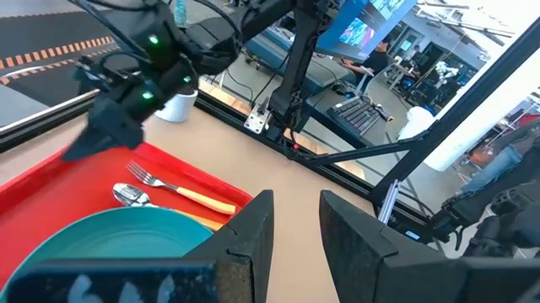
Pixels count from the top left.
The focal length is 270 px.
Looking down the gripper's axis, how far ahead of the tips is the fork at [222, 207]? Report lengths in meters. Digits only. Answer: 0.373
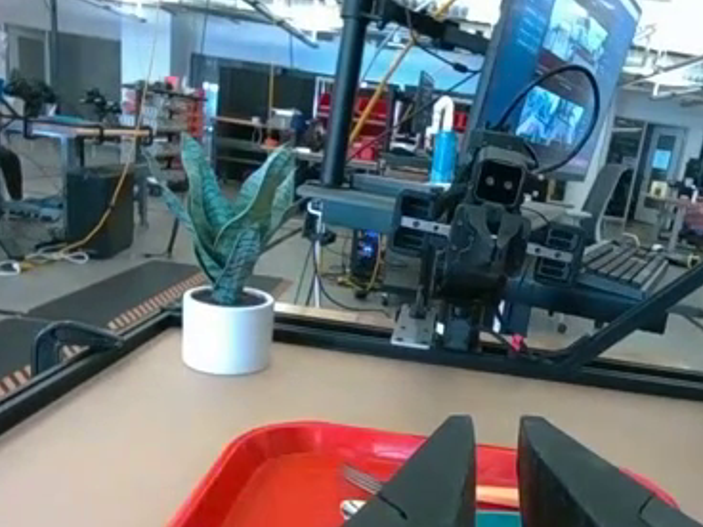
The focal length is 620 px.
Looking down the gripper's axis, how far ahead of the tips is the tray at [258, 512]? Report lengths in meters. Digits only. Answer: 0.295
